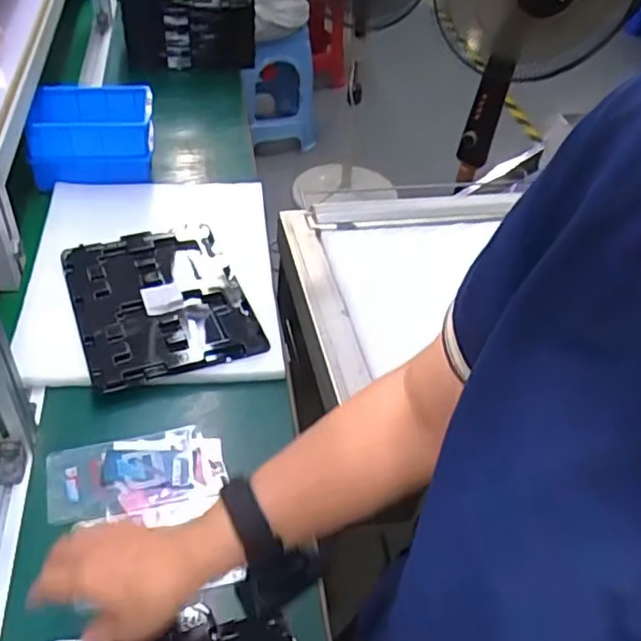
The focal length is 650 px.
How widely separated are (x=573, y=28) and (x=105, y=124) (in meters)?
1.180

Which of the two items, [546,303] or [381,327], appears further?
[381,327]

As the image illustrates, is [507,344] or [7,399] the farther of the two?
[7,399]

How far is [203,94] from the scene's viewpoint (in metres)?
1.377

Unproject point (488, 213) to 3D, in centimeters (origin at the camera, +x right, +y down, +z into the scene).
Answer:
(28.1, -18.1, 113.1)

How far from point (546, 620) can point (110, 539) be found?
340 mm

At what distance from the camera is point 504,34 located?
1548 mm

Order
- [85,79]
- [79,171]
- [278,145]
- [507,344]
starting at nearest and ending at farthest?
[507,344]
[79,171]
[85,79]
[278,145]

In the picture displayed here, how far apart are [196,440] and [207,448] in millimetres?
17

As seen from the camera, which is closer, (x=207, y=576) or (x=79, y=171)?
(x=207, y=576)

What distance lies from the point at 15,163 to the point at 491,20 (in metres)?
1.154

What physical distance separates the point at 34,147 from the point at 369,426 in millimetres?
792

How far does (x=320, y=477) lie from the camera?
0.454 meters

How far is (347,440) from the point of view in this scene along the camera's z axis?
45.8 centimetres

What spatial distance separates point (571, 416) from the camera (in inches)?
10.50

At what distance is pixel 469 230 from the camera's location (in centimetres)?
112.2

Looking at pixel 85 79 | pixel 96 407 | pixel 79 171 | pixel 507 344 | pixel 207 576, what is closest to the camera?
pixel 507 344

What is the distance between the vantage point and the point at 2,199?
50.7 cm

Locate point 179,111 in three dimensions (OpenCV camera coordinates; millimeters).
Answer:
(-287, -424, 1309)

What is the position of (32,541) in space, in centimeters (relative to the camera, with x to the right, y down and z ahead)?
(-28.3, 21.7, 62.1)

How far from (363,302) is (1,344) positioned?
2.022 feet

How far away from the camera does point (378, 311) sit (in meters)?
1.090

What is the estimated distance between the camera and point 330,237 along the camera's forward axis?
3.552 ft
